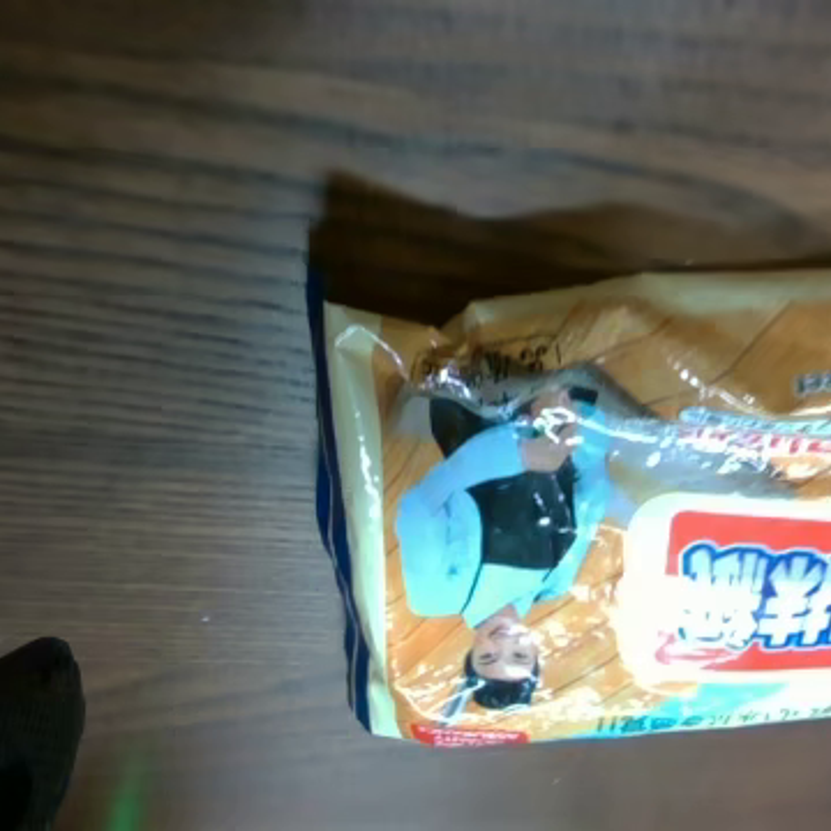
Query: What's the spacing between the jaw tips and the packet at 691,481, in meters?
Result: 0.063 meters
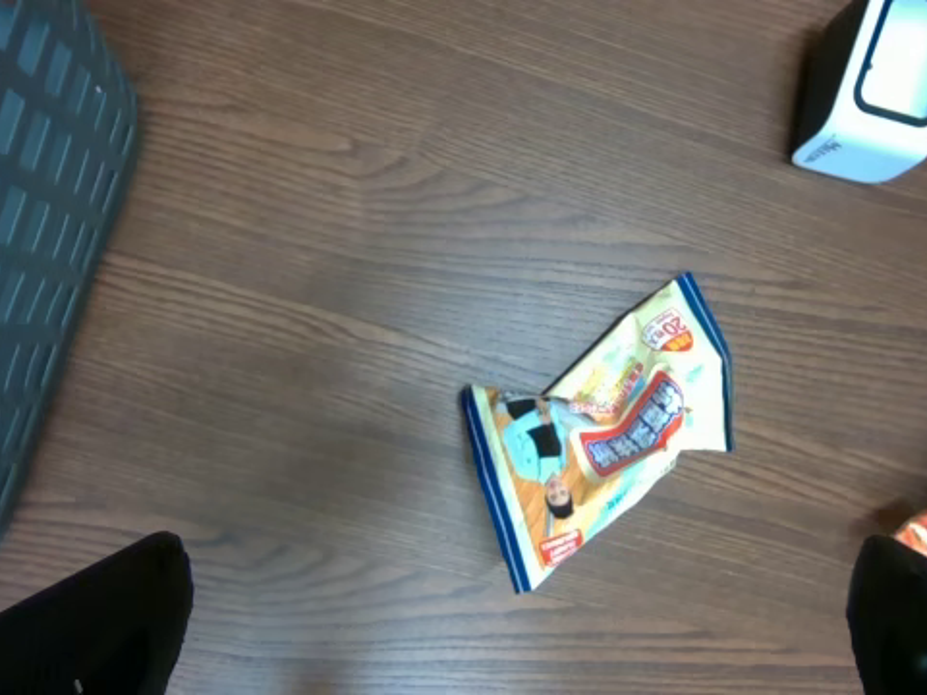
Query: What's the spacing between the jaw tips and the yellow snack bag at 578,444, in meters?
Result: 0.325 meters
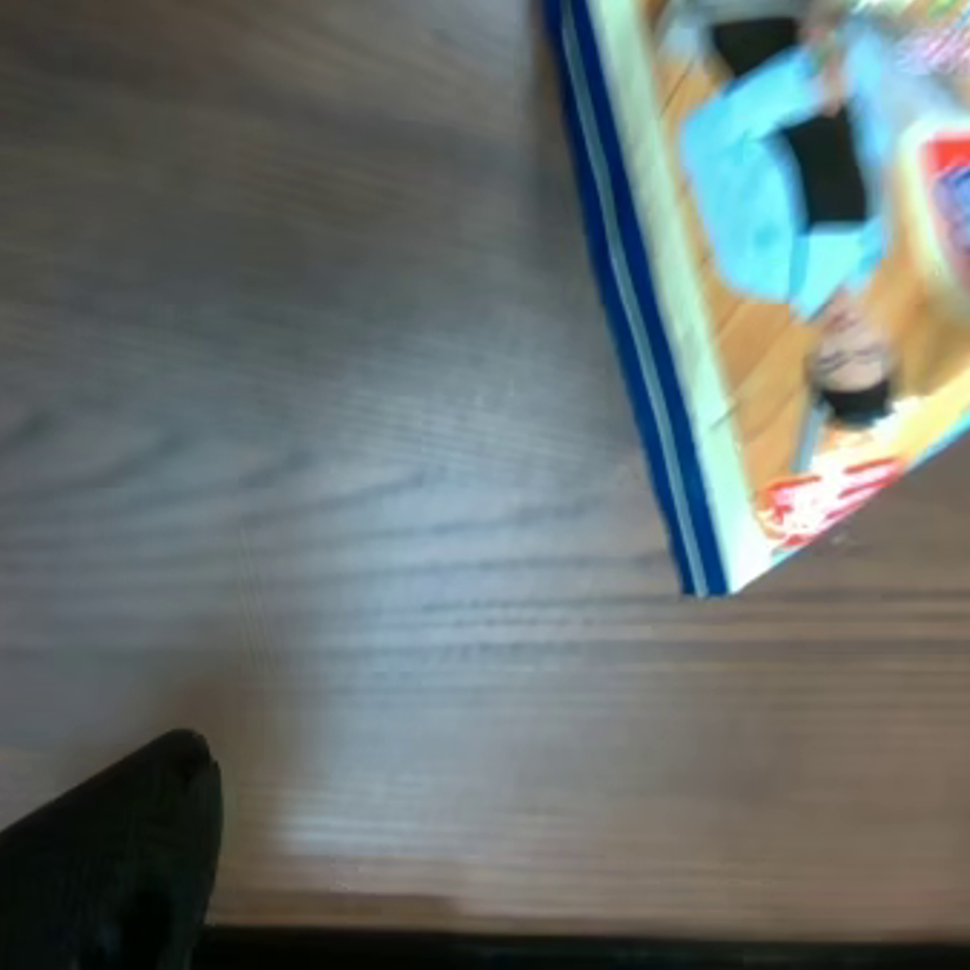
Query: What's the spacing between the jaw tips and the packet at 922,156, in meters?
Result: 0.148 meters
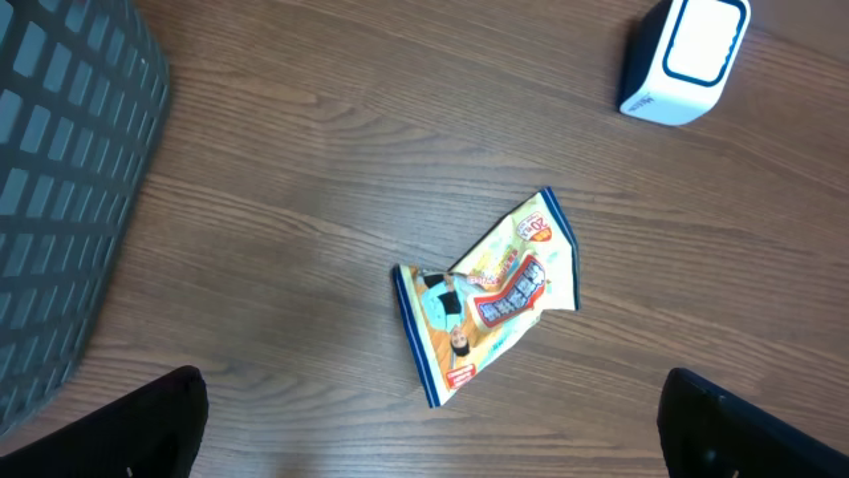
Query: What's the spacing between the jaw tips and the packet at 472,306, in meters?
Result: 0.331 meters
